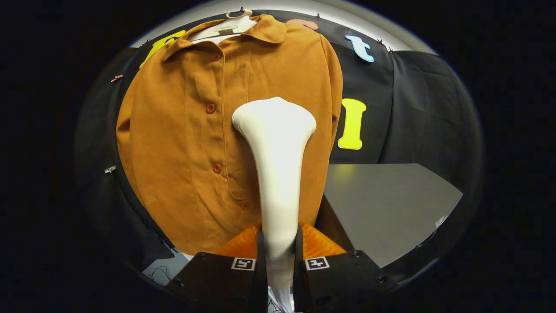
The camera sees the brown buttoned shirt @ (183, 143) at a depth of 17 centimetres.
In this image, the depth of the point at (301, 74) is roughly 17 centimetres.
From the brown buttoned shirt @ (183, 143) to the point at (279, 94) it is 16 centimetres.
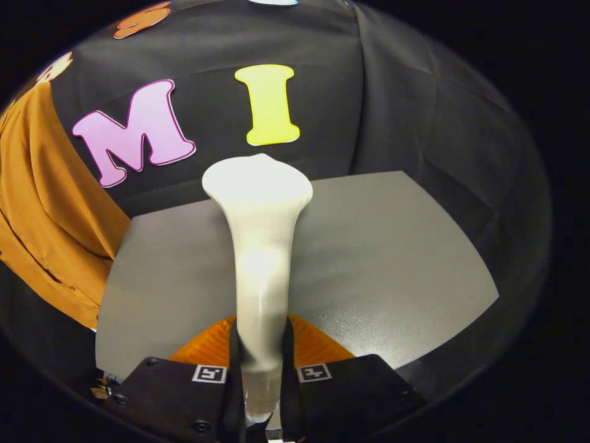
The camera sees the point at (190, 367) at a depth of 5 centimetres.
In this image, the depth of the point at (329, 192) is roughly 29 centimetres.
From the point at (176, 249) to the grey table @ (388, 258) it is 25 centimetres.
